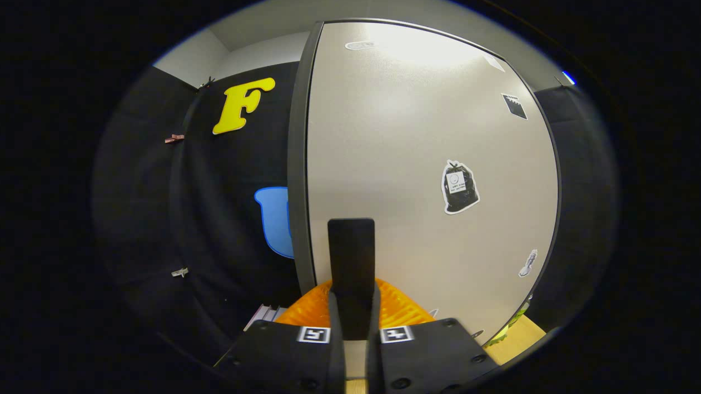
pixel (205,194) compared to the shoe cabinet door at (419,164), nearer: The shoe cabinet door at (419,164).
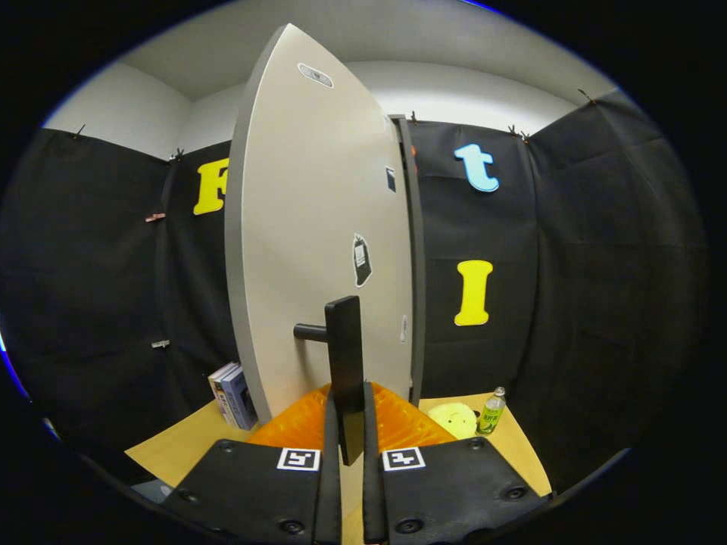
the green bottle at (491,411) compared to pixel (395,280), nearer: Pixel (395,280).
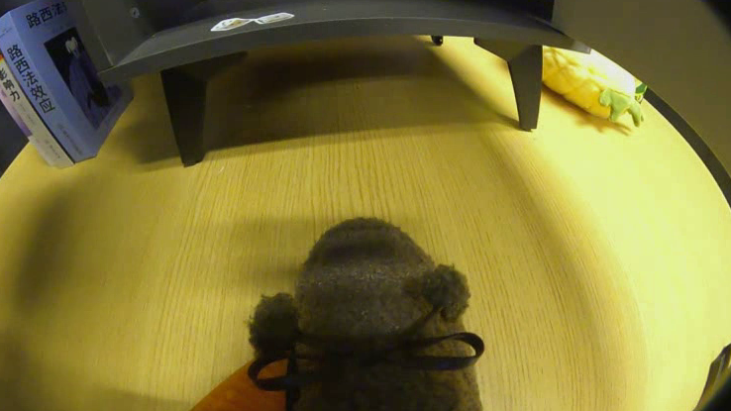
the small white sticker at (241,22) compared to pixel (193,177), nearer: The small white sticker at (241,22).
